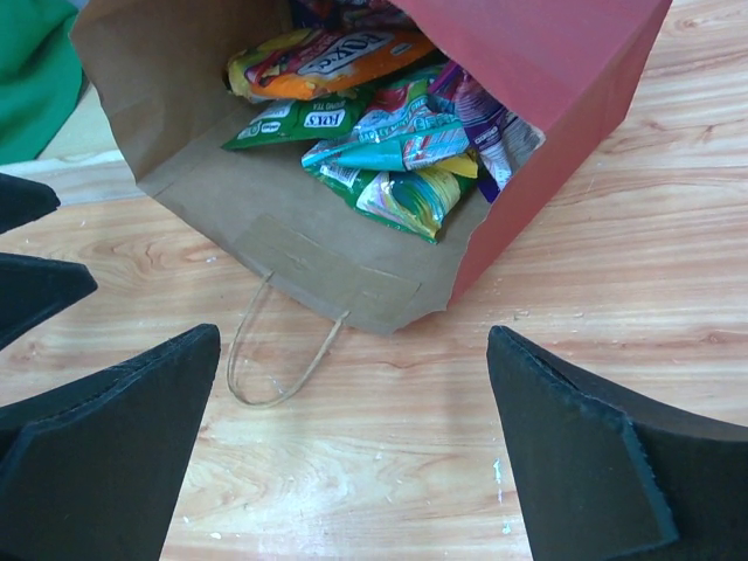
Question: Looking at this wrist camera image, in which direction, left or right, would the orange packet at (305, 63) have to be shifted to sit in line with the gripper?
A) right
B) left
Answer: A) right

Question: To line up with the green packet at (325, 117), should the gripper sidestep left or right?
A) right
B) left
Answer: B) left

Question: Would the gripper fingertips undershoot the orange packet at (305, 63) given a forward move of 20 in?
A) Yes
B) No
Answer: B) No

